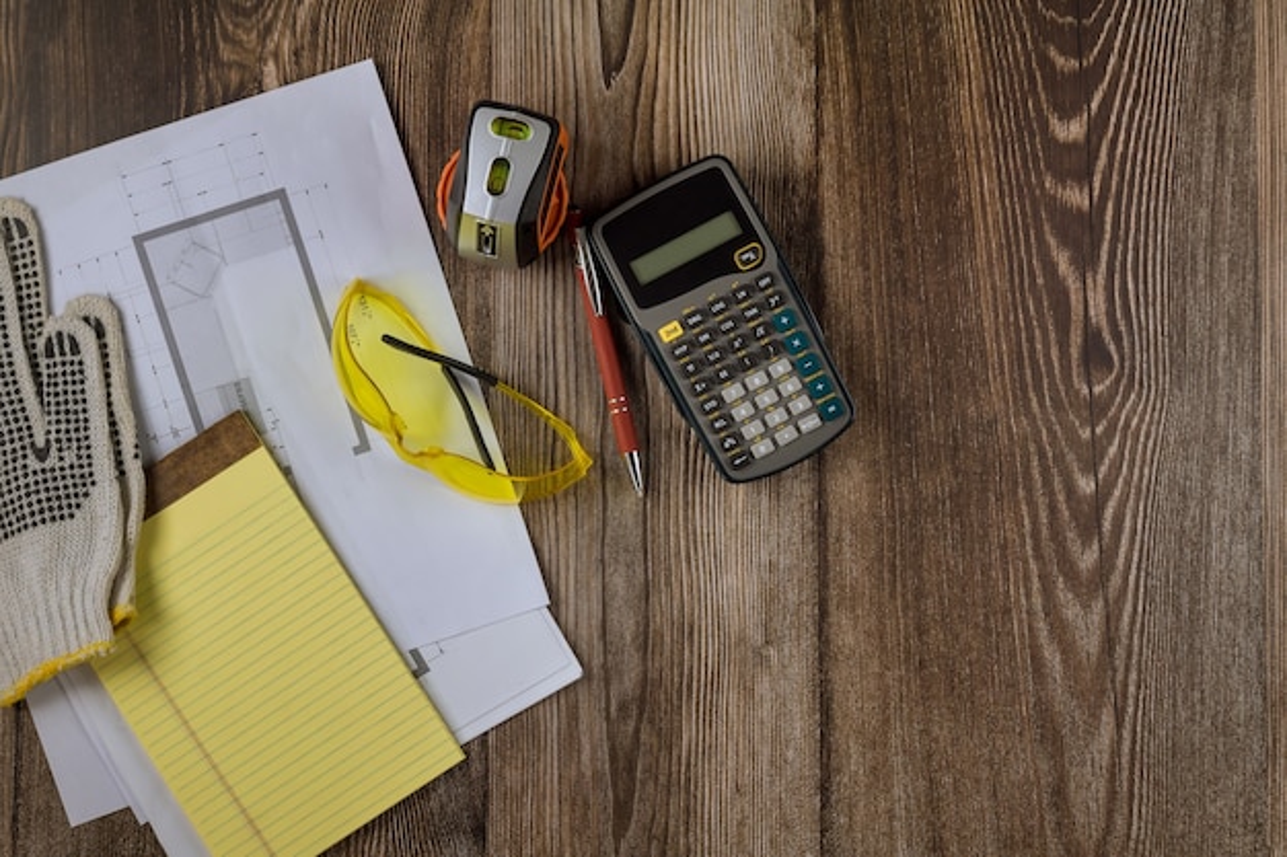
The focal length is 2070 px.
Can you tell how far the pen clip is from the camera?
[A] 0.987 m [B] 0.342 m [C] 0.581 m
A
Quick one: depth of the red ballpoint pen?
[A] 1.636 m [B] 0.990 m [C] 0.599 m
B
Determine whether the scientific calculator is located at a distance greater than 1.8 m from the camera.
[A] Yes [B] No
B
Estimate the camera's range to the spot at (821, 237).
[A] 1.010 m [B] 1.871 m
A
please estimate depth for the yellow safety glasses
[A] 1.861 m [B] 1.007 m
B
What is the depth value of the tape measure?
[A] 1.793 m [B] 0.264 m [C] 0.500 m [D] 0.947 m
D
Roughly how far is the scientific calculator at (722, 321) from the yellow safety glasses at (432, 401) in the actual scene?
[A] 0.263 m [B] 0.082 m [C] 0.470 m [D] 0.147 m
D
